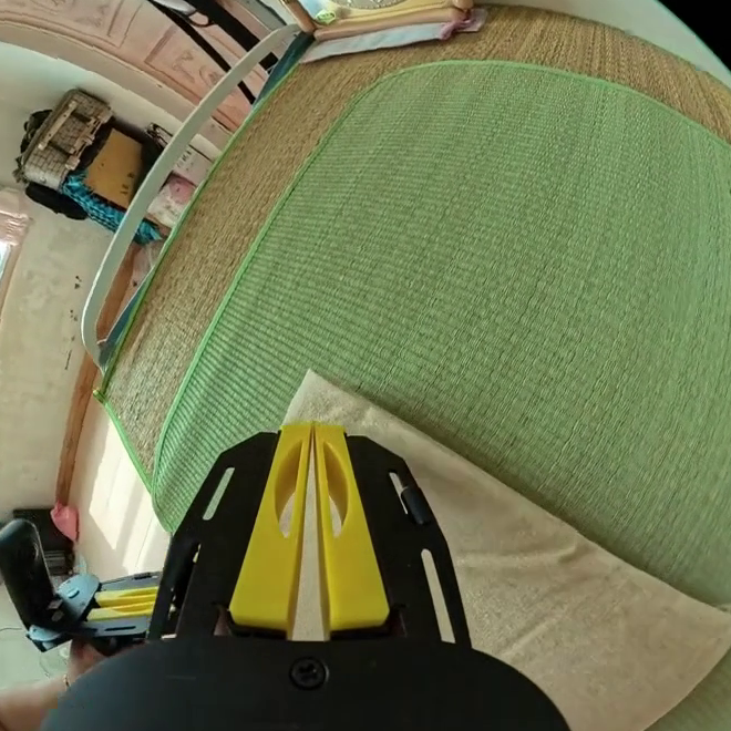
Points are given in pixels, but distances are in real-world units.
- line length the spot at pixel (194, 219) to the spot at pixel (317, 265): 31.8cm
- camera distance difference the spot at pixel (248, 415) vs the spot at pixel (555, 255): 7.2cm
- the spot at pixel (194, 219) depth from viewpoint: 44.9cm
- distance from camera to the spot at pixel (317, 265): 29.1cm
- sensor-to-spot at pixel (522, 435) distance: 17.8cm
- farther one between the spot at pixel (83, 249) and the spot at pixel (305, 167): The spot at pixel (83, 249)
